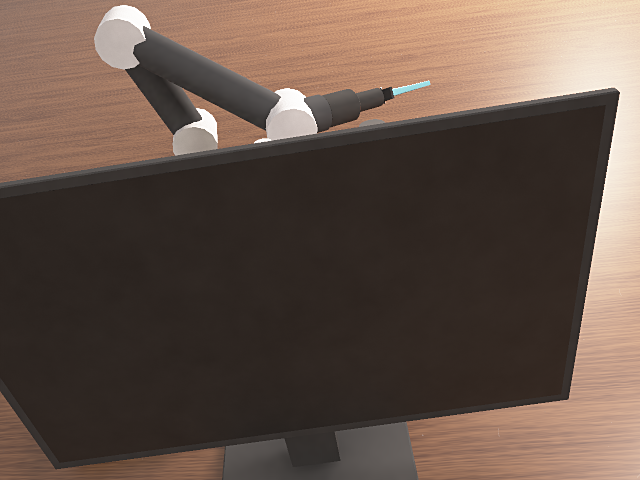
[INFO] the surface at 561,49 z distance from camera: 1568 mm
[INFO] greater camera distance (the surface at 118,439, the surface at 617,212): the surface at 617,212
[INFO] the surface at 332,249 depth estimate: 479 mm
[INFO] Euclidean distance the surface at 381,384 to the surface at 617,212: 616 mm
